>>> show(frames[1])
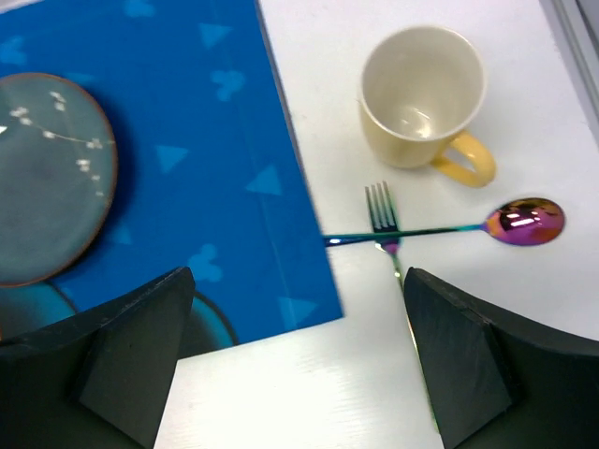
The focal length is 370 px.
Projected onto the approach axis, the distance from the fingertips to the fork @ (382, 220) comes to 13.4 cm.
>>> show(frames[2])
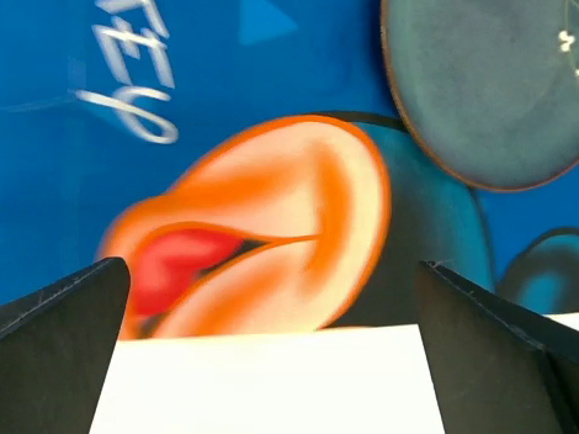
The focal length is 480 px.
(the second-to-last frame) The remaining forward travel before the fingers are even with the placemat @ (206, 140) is 21.3 cm.
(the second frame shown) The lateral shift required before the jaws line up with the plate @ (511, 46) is 15.5 cm to the right.
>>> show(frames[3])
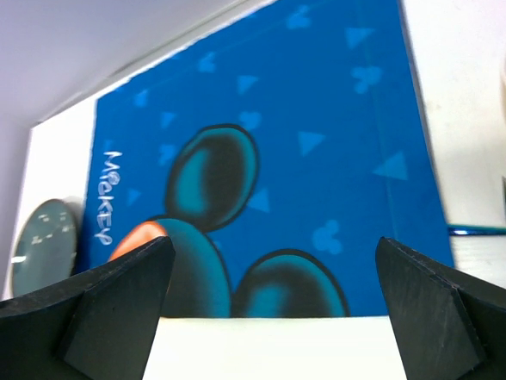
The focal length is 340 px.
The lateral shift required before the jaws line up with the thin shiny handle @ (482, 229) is 17.5 cm to the right.
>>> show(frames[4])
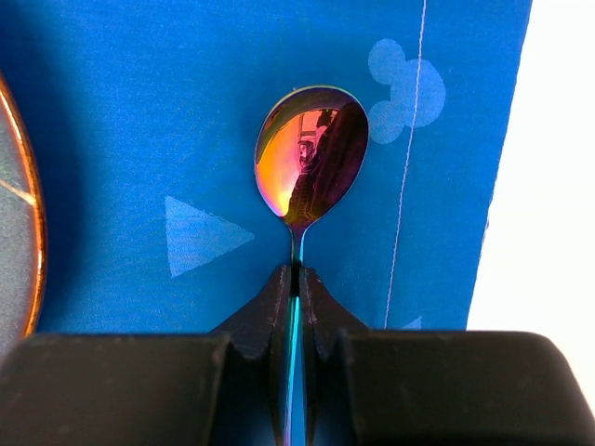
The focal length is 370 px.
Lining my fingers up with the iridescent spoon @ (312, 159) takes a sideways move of 0.6 cm to the right.
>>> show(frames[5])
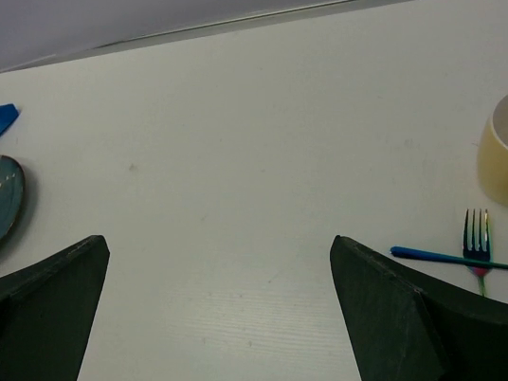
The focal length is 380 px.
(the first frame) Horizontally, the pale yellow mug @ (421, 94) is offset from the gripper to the right.
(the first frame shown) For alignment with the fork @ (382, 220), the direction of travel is right.
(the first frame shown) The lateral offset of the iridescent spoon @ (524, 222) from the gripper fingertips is 18.0 cm to the right.
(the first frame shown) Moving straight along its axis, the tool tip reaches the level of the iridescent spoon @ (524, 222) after 10.9 cm.
